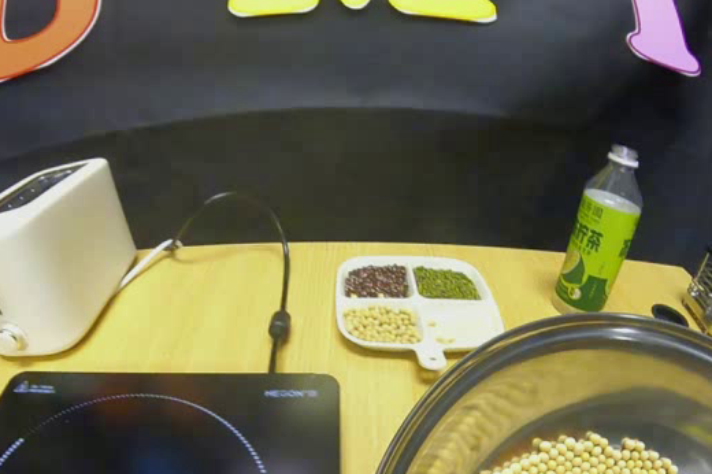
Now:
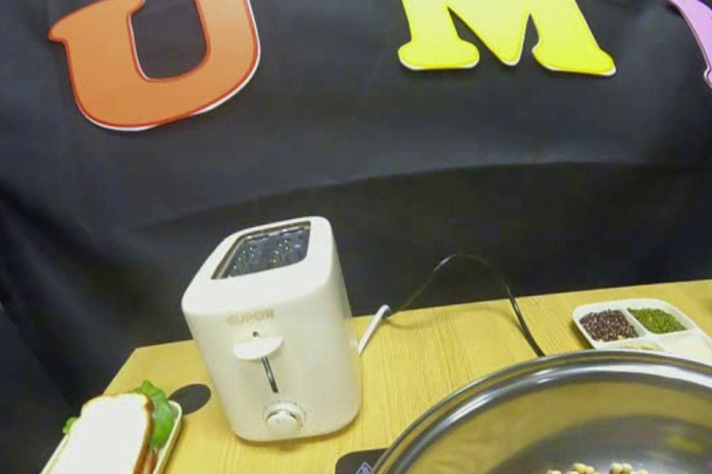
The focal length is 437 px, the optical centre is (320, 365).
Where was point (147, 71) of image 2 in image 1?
[8, 34]
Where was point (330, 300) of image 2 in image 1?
[37, 240]
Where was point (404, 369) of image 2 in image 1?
[147, 303]
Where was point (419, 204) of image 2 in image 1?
[223, 146]
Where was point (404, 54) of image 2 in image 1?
[235, 1]
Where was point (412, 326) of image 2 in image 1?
[191, 262]
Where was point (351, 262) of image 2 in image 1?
[155, 199]
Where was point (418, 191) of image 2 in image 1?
[223, 132]
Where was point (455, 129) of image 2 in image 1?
[272, 72]
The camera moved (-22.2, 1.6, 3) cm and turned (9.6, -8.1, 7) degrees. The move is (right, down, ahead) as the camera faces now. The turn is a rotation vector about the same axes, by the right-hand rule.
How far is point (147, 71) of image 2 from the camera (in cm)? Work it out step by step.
Same point in image 1: (8, 34)
Lens distortion: too large to triangulate
Estimated depth ≈ 42.8 cm
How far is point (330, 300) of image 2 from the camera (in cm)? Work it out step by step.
Same point in image 1: (37, 240)
Lens distortion: too large to triangulate
Estimated depth ≈ 32.2 cm
